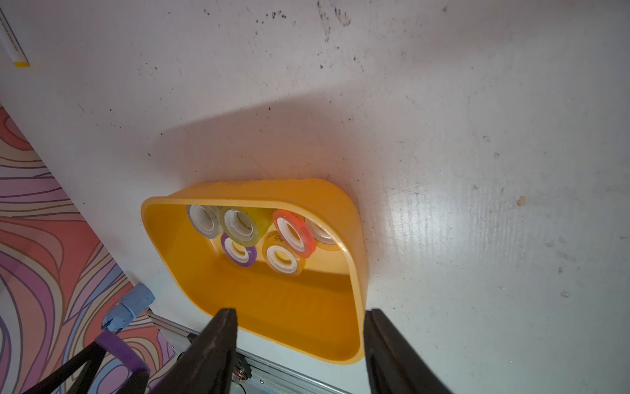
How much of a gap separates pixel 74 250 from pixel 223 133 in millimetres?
628

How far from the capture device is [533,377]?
0.650 feet

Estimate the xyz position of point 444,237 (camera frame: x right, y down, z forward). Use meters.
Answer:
(0.110, 0.030, 0.176)

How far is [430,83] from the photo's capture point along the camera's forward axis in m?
0.138

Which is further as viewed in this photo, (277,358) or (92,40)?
(277,358)

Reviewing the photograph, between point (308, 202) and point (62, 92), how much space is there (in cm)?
43.0

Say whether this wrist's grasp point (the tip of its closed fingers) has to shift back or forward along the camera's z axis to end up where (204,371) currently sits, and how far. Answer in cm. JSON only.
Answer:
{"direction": "back", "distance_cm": 2.4}

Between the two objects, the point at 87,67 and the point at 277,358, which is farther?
the point at 277,358

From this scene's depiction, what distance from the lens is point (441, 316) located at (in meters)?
0.211

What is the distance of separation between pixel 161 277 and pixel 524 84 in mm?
617

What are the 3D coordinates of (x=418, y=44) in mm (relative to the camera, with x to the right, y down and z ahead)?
(68, -85, 132)

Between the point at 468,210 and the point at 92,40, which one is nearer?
the point at 468,210

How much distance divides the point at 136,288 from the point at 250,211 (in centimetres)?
54.7

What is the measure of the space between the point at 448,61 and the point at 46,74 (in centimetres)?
51.5

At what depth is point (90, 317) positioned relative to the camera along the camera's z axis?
1.900ft

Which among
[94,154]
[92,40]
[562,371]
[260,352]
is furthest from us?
[260,352]

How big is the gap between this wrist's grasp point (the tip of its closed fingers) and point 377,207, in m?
0.120

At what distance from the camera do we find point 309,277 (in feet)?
0.880

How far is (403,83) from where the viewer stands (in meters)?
0.144

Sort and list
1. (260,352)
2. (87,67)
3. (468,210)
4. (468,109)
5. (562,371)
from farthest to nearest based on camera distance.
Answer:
(260,352)
(87,67)
(562,371)
(468,210)
(468,109)

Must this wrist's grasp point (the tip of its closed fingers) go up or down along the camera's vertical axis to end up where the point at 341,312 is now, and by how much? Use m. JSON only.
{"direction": "down", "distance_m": 0.068}

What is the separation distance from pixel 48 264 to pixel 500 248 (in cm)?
84.5

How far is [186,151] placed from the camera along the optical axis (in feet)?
0.867

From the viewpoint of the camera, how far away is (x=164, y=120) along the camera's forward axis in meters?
0.259

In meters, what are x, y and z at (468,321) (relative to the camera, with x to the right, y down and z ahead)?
(0.148, 0.106, 0.201)

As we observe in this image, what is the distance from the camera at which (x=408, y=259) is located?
19.9cm

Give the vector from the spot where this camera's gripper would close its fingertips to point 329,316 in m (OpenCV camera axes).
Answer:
(0.025, 0.072, 0.148)
